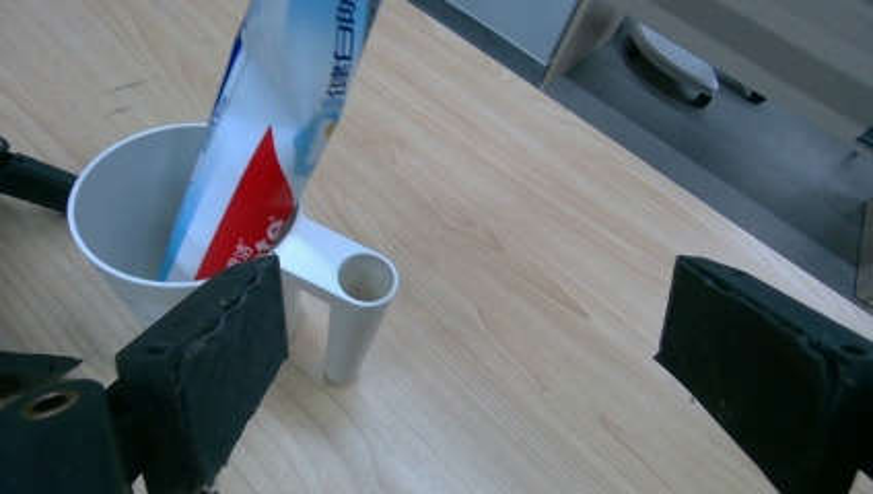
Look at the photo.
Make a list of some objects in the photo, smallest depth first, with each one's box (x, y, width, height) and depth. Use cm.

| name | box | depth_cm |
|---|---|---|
| toothpaste tube | [159, 0, 220, 280] | 13.3 |
| white plastic cup | [68, 123, 331, 260] | 17.4 |

